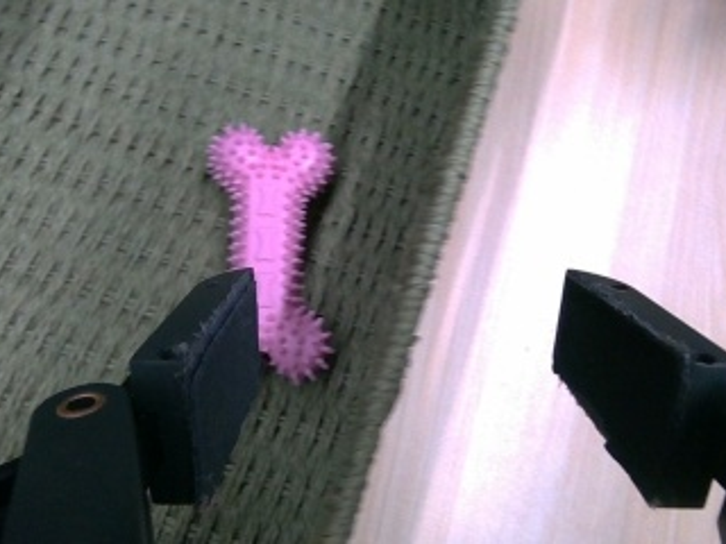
I want the depth gap: how far behind pixel [266, 474] is pixel [686, 91]? (in m) Leave out the unit.
0.062

Pixel [64, 289] and the pink spiky bone-shaped toy at [275, 243]: distance? (in m) Leave out the unit.
0.108

Checking: how far is pixel [529, 395] from pixel [166, 245]? (in m) Leave out the unit.
0.194

Pixel [166, 245] — depth? (in m) Leave out the unit.
0.242

Is distance camera to the pink spiky bone-shaped toy at [275, 243] smaller than 0.12 metres?
No

How much distance separates the camera from pixel [173, 78]? (in m) Leave out the unit.
0.261

Tell me the distance between the camera and pixel [509, 311]. (in m) Leave out the unit.
0.252

Depth estimate for pixel [529, 395], please. (in m) Leave out the unit.
0.244

